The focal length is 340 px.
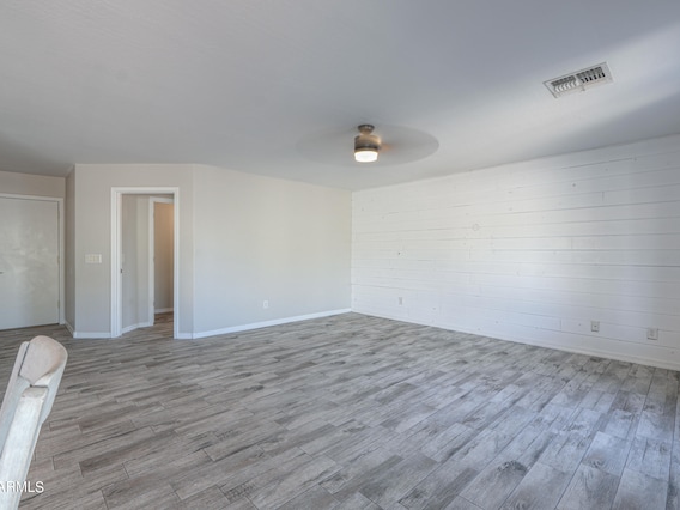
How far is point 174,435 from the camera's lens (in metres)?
2.35

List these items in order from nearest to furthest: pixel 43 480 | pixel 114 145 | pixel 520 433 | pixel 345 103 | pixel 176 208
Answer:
pixel 43 480 → pixel 520 433 → pixel 345 103 → pixel 114 145 → pixel 176 208

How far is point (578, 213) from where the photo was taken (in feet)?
13.9

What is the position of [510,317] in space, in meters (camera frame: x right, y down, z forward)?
(2.41, 0.89, 4.82)

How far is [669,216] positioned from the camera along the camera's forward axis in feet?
12.0

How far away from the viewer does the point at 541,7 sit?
1767mm

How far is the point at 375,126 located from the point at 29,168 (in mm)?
5189

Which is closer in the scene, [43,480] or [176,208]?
[43,480]

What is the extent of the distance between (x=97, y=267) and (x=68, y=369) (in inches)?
70.4

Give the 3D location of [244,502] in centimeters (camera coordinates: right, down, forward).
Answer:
(-48, 125, 173)

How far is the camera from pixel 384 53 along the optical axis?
216 cm

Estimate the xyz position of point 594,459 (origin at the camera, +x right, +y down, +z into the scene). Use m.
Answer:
(1.57, 1.26, 2.10)

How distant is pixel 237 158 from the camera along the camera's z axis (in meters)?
4.55

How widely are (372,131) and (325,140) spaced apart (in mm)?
618

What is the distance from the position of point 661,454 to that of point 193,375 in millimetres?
3748

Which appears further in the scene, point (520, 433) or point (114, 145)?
point (114, 145)

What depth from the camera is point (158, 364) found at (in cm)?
379

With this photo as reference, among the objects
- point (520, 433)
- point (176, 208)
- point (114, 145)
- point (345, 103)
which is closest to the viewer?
point (520, 433)

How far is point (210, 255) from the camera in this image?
5034 millimetres

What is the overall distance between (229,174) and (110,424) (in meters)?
3.64

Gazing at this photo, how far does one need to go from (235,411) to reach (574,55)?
3.45m

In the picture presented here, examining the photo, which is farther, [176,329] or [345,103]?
[176,329]

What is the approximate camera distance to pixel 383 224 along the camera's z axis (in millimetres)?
6516
